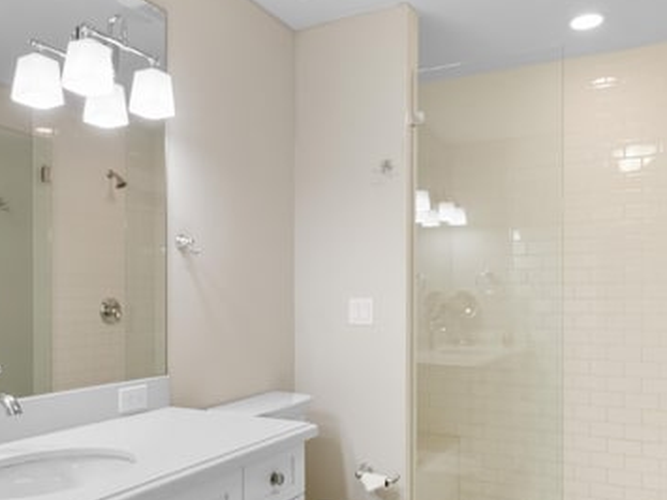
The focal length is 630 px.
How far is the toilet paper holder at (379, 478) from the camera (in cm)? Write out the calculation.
Edge pixels: (355, 471), (397, 485)
Actual size: about 18.2 cm
Size in pixels = sqrt((397 - 355)^2 + (485 - 471)^2) = 44 px
Distance = focal length * actual size / size in pixels = 630 * 18.2 / 44 = 260.6 cm
